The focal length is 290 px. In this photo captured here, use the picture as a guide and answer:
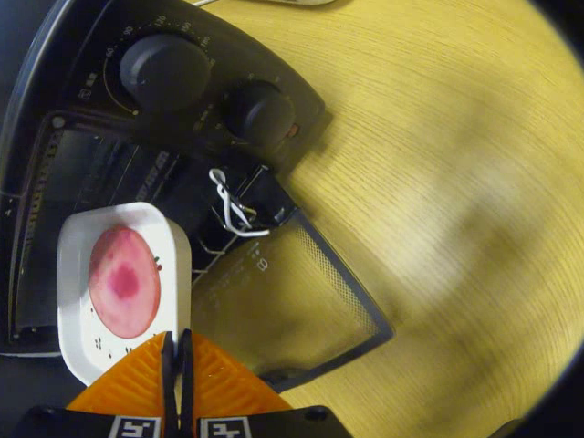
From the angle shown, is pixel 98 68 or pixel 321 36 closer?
pixel 98 68

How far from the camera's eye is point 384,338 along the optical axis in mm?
143

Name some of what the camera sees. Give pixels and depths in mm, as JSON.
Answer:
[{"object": "black toaster oven", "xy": [70, 119], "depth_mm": 86}]

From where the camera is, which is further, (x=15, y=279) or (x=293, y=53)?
(x=293, y=53)

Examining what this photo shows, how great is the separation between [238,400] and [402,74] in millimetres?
250

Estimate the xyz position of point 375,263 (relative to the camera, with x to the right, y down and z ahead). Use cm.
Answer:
(5.9, 3.3, 19.4)

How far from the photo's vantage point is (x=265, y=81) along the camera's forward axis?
0.141 metres

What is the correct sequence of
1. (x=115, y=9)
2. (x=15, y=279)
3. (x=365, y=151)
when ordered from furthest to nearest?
(x=365, y=151) → (x=15, y=279) → (x=115, y=9)

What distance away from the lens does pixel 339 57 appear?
0.220 m

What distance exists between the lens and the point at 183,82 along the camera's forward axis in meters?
0.099

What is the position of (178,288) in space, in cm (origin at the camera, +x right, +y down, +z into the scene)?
(-5.3, 3.9, 13.0)

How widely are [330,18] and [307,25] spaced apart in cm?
2.7

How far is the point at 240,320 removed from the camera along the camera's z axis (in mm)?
229

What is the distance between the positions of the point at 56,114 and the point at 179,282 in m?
0.105

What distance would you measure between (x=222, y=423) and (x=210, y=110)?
0.148 metres

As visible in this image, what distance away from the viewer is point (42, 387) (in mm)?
415

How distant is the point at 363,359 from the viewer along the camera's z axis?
0.182 metres

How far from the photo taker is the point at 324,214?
21.9cm
